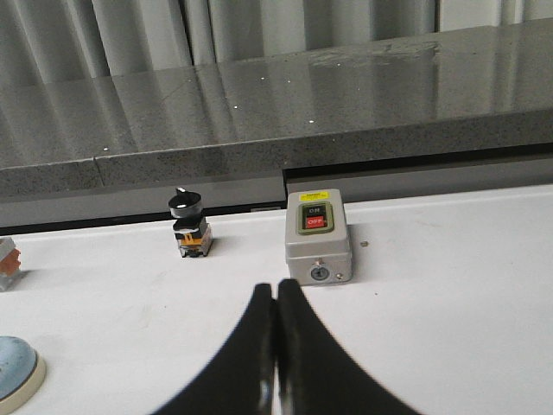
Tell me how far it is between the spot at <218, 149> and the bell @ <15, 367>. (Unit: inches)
About 11.1in, straight-line.
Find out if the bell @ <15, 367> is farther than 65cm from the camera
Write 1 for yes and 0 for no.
0
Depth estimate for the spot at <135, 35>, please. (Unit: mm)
Its depth is about 1045mm.
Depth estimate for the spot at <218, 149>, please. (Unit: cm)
It's 49.2cm away.
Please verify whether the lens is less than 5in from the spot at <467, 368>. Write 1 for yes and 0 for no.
0
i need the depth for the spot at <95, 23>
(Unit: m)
I'd say 1.028m.
